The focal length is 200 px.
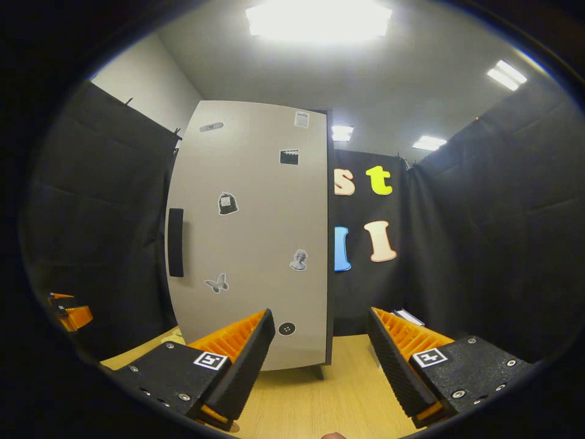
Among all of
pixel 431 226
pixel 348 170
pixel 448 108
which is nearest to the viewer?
pixel 431 226

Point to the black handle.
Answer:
[175,242]

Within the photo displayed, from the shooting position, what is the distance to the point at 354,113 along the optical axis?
114.9cm

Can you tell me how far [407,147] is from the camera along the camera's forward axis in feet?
4.53

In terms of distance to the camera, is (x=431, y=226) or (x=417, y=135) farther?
(x=417, y=135)

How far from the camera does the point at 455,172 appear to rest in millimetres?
283

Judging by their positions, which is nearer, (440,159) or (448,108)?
(440,159)

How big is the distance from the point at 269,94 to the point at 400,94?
88.0cm

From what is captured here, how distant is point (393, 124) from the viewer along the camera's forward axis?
3.858 feet

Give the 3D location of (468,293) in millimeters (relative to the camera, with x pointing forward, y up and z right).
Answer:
(209, -148, 302)

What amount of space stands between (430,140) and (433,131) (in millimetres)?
99

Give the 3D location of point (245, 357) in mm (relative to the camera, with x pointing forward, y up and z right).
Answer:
(70, -74, -26)

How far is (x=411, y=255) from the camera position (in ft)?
1.20

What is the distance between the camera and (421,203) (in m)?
0.39

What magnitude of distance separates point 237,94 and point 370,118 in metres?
0.98

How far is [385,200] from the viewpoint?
1.455 ft

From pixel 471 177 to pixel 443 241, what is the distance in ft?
0.53

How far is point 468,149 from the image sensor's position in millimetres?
237
